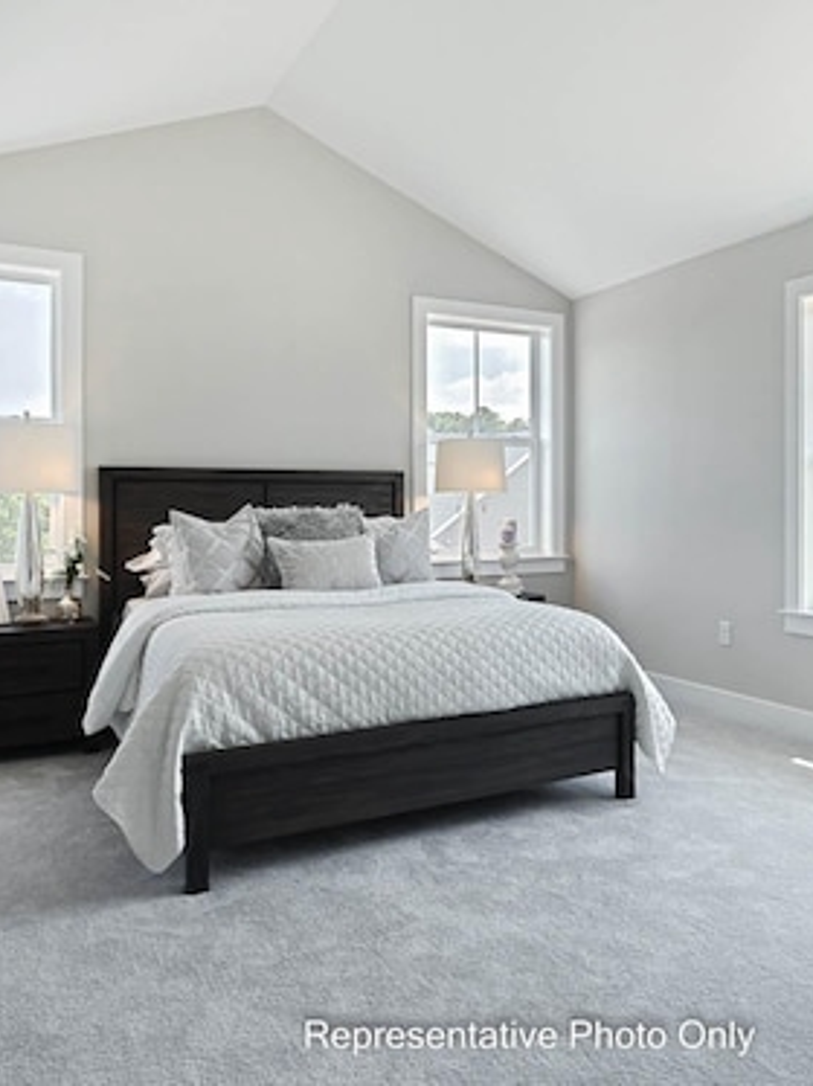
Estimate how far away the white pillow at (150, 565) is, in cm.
428.1
